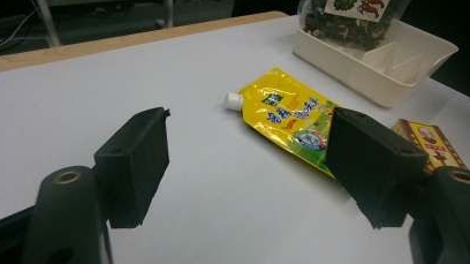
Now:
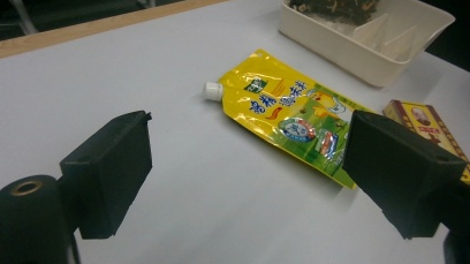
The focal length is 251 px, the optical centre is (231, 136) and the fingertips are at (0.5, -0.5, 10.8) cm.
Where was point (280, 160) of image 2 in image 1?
[295, 166]
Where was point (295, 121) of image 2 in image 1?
[309, 132]
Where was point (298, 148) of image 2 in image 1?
[312, 155]
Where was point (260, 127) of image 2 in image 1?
[277, 135]
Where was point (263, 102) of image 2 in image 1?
[279, 113]
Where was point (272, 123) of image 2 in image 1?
[288, 133]
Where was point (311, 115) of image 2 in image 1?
[324, 128]
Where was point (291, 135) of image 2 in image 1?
[305, 144]
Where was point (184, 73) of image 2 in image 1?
[207, 84]
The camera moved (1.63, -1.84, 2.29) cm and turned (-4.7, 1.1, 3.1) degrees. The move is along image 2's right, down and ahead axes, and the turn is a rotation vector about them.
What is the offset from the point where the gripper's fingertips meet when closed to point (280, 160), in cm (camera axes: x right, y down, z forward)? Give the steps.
Same point in image 1: (295, 166)
Lens distortion: small
Corrected for the turn = (295, 166) rotated by (4.7, -1.1, -3.1) degrees = (290, 142)
Parallax in y = 142 - 160 = -18 px
Pixels from centre = 142 - 136 = 6 px
Depth = (focal length · move down - pixels from centre · move ahead) / parallax = (251 · (-1.84) - 6 · 2.29) / (-18) = (-461.84 - 13.74) / (-18) = -475.58 / (-18) = 26.4 cm
Right of the camera = (x - centre x) · depth / focal length = (280 - 231) · 26.4 / 251 = 5.2 cm
Down from the camera = (y - centre y) · depth / focal length = (160 - 136) · 26.4 / 251 = 2.5 cm
Offset = (right, down, depth) - fingertips = (5.2, 2.5, 26.4) - (0.5, -0.5, 10.8) = (4.7, 3.0, 15.6) cm
Between the fingers? no
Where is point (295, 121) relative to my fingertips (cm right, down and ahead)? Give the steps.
Same point in image 1: (309, 132)
Lens distortion: small
Corrected for the turn = (309, 132) rotated by (4.7, -1.1, -3.1) degrees = (303, 107)
Parallax in y = 107 - 121 = -14 px
Pixels from centre = 107 - 136 = -29 px
Depth = (focal length · move down - pixels from centre · move ahead) / parallax = (251 · (-1.84) - (-29) · 2.29) / (-14) = (-461.84 - (-66.41)) / (-14) = -395.43 / (-14) = 28.2 cm
Right of the camera = (x - centre x) · depth / focal length = (295 - 231) · 28.2 / 251 = 7.2 cm
Down from the camera = (y - centre y) · depth / focal length = (121 - 136) · 28.2 / 251 = -1.7 cm
Offset = (right, down, depth) - fingertips = (7.2, -1.7, 28.2) - (0.5, -0.5, 10.8) = (6.7, -1.2, 17.4) cm
Between the fingers? no
